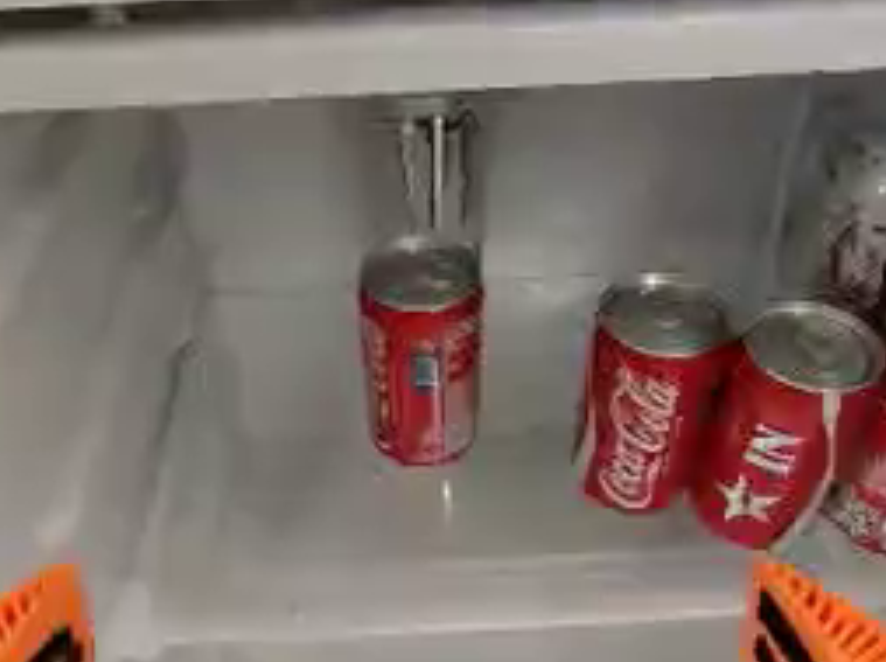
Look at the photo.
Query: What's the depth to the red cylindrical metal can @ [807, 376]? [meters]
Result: ~0.319 meters
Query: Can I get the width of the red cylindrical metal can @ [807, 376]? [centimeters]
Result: ~5.4 centimeters
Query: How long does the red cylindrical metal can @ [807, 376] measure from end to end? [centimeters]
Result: ~11.0 centimeters
